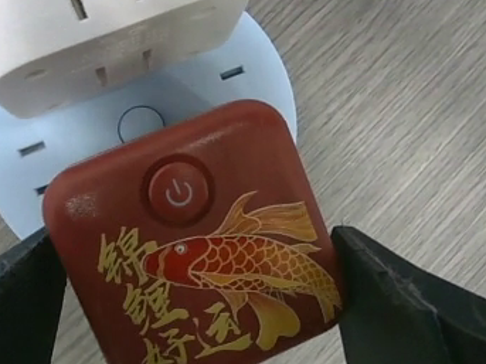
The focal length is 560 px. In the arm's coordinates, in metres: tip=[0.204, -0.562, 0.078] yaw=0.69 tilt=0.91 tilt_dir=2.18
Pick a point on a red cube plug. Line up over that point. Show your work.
Red cube plug: pixel (191, 251)
Going straight down, the gripper lands at: (202, 236)
Error right in the picture ≈ -0.005 m
Error up in the picture ≈ 0.000 m
Picture right, in the arm's axes = (cos(yaw), sin(yaw)) = (cos(0.69), sin(0.69)) = (0.771, 0.637)
Picture up, in the arm's axes = (-sin(yaw), cos(yaw)) = (-0.637, 0.771)
Move = error right × picture right + error up × picture up = -0.005 × (0.771, 0.637) + 0.000 × (-0.637, 0.771) = (-0.004, -0.003) m
Target = tip + move = (0.204, -0.562) + (-0.004, -0.003) = (0.200, -0.565) m
Distance to move = √((-0.004)² + (-0.003)²) = 0.005 m
Already lined up (within 0.02 m)? 0.005 < 0.02, so yes
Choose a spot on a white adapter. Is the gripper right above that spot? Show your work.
White adapter: pixel (101, 17)
Going straight down, the gripper lands at: (202, 236)
Error right in the picture ≈ -0.024 m
Error up in the picture ≈ 0.048 m
Picture right, in the arm's axes = (cos(yaw), sin(yaw)) = (cos(0.69), sin(0.69)) = (0.771, 0.637)
Picture up, in the arm's axes = (-sin(yaw), cos(yaw)) = (-0.637, 0.771)
Move = error right × picture right + error up × picture up = -0.024 × (0.771, 0.637) + 0.048 × (-0.637, 0.771) = (-0.049, 0.022) m
Target = tip + move = (0.204, -0.562) + (-0.049, 0.022) = (0.155, -0.540) m
Distance to move = √((-0.049)² + 0.022²) = 0.054 m
Lined up (within 0.02 m)? 0.054 ≥ 0.02, so no
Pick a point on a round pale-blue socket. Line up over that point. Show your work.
Round pale-blue socket: pixel (250, 67)
Going straight down, the gripper lands at: (202, 236)
Error right in the picture ≈ 0.018 m
Error up in the picture ≈ 0.051 m
Picture right, in the arm's axes = (cos(yaw), sin(yaw)) = (cos(0.69), sin(0.69)) = (0.771, 0.637)
Picture up, in the arm's axes = (-sin(yaw), cos(yaw)) = (-0.637, 0.771)
Move = error right × picture right + error up × picture up = 0.018 × (0.771, 0.637) + 0.051 × (-0.637, 0.771) = (-0.019, 0.051) m
Target = tip + move = (0.204, -0.562) + (-0.019, 0.051) = (0.185, -0.511) m
Distance to move = √((-0.019)² + 0.051²) = 0.054 m
Already lined up (within 0.02 m)? 0.054 ≥ 0.02, so no
